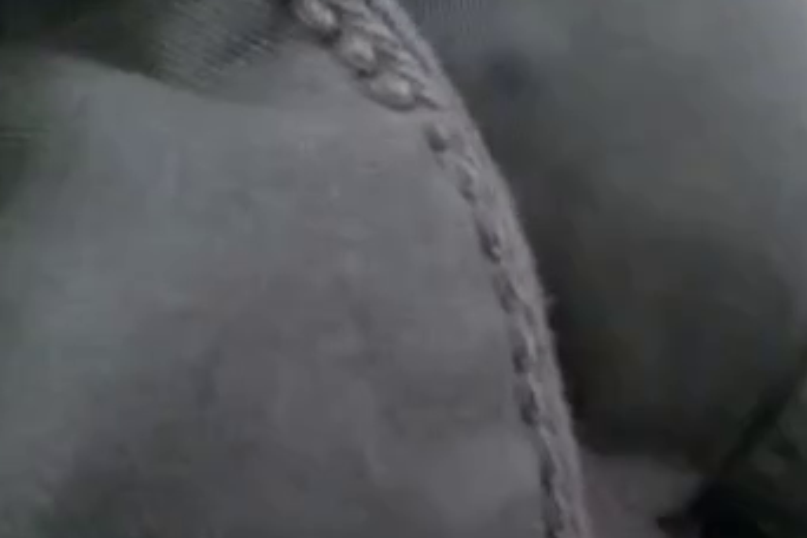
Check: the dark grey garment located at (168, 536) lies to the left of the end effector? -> yes
